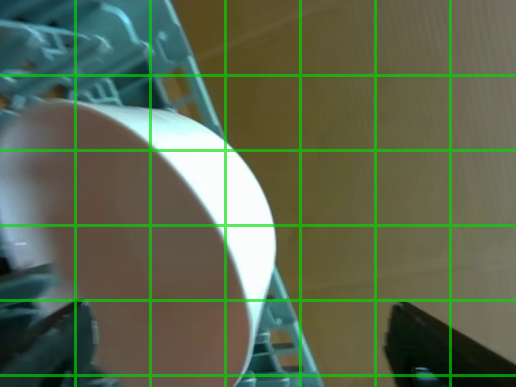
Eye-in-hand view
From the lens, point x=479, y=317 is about 19.2 inches away.
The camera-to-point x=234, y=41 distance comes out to 17.9 inches.
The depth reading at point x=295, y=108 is 18.1 inches.
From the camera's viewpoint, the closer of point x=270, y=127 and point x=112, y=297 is point x=112, y=297.
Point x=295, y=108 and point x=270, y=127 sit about 1.7 inches from each other.
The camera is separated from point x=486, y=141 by 16.4 inches.
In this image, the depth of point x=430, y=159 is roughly 17.2 inches.
